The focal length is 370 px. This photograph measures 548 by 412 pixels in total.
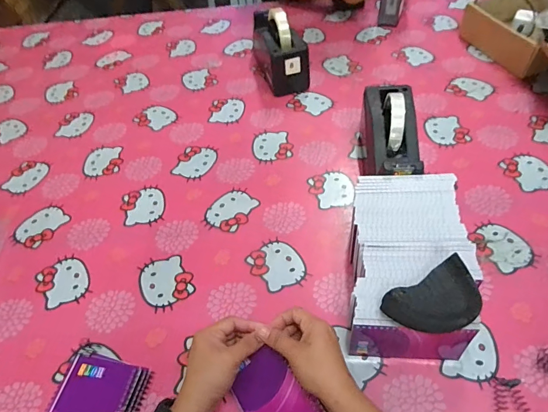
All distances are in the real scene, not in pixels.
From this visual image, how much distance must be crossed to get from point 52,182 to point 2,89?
0.392 meters

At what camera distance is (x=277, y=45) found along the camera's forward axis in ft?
2.490

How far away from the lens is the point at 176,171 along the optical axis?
0.682 meters

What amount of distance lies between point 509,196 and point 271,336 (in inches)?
17.21

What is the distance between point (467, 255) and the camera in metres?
0.425

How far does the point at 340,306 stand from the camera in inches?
19.09

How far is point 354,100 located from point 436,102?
0.159 m

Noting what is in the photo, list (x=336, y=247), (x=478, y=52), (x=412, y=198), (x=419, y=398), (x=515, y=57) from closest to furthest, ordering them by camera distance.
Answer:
(x=419, y=398) < (x=412, y=198) < (x=336, y=247) < (x=515, y=57) < (x=478, y=52)

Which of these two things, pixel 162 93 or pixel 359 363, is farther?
pixel 162 93

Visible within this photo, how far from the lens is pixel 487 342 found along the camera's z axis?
435mm

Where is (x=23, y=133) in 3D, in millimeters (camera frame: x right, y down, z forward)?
(-517, -147, 802)

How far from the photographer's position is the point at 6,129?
814 mm

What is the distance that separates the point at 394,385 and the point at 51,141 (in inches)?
30.23

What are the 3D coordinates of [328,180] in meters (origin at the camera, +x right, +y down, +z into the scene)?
(0.092, -0.041, 0.632)

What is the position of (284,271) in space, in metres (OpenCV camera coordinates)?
(0.015, 0.095, 0.529)

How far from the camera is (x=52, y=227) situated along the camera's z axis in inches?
24.61

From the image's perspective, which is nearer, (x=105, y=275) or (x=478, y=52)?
(x=105, y=275)

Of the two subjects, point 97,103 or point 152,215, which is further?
point 97,103

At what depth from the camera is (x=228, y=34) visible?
39.26 inches

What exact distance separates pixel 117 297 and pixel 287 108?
47.9cm

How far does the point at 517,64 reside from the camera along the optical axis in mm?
748

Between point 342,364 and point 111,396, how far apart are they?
0.861 ft

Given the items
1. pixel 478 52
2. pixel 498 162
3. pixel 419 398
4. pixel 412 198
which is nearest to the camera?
pixel 419 398
